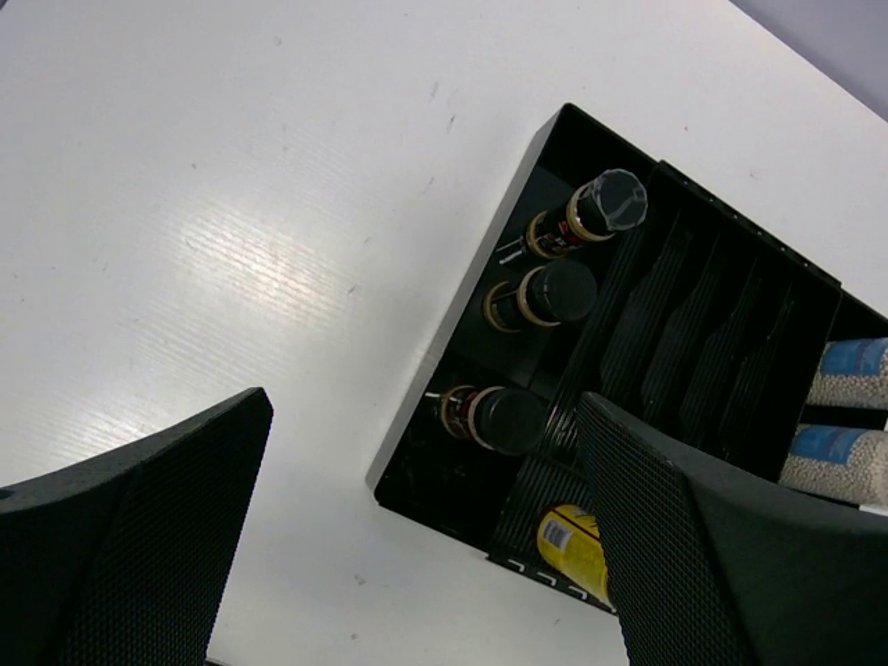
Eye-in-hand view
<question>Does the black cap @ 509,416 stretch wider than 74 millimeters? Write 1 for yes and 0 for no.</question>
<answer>0</answer>
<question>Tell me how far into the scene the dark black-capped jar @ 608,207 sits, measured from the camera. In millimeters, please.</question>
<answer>The camera is 340 millimeters from the dark black-capped jar @ 608,207.</answer>
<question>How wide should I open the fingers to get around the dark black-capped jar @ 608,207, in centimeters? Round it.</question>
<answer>I'd estimate 4 centimeters.</answer>
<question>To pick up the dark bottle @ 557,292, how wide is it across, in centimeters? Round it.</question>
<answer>I'd put it at 4 centimeters.</answer>
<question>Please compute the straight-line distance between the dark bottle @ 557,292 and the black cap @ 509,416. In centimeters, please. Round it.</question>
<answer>Straight line: 8 centimeters.</answer>
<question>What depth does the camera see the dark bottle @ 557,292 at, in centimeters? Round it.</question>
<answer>I'd say 33 centimeters.</answer>
